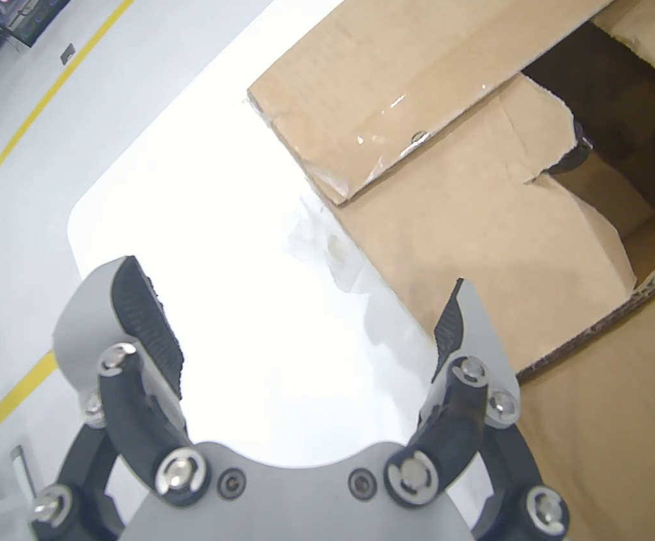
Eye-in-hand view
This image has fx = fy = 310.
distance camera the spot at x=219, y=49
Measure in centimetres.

The depth is 126.0 centimetres.

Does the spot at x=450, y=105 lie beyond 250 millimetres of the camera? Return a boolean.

false

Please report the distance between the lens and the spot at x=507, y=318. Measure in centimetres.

Approximately 14.5 centimetres.

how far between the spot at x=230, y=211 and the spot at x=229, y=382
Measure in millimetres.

They're about 212 millimetres apart.

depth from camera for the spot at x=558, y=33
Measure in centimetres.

That's 15.5 centimetres.

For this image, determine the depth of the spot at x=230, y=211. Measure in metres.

0.390 metres, roughly.

